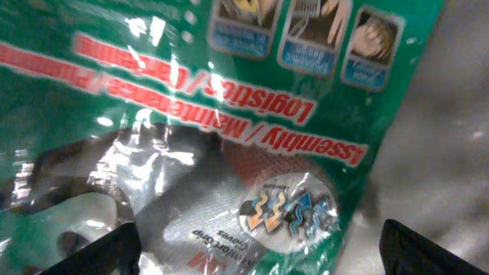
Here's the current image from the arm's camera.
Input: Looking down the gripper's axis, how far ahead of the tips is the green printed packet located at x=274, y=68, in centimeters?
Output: 0.9
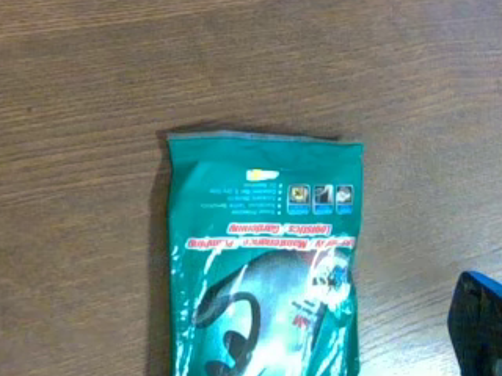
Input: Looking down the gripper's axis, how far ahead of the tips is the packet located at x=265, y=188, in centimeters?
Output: 21.5
